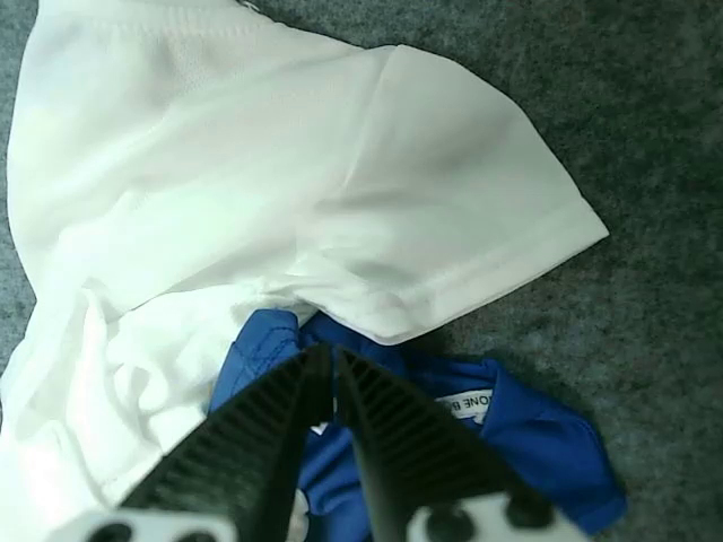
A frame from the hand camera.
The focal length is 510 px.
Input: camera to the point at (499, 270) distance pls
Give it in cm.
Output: Roughly 18.6cm.
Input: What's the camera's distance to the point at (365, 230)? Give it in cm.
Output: Around 18.2cm.
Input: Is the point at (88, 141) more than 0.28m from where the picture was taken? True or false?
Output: False
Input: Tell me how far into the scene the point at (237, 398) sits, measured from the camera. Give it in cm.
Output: Around 10.8cm.
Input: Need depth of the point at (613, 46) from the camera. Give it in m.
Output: Around 0.178m.
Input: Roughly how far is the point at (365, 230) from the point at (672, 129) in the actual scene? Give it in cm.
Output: approx 11.5cm
